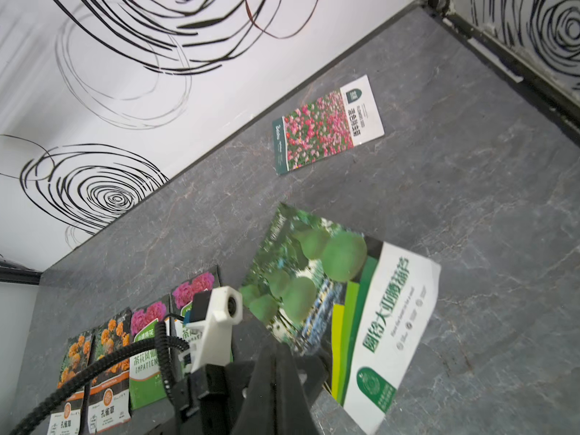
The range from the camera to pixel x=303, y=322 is 22 cm.
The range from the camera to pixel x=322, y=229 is 24 cm.
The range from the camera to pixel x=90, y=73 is 37 cm.
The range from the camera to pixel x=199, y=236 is 45 cm.
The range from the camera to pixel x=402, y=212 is 31 cm.
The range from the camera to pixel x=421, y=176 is 31 cm.
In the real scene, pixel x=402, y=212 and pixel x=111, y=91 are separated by 50 cm, point to point.
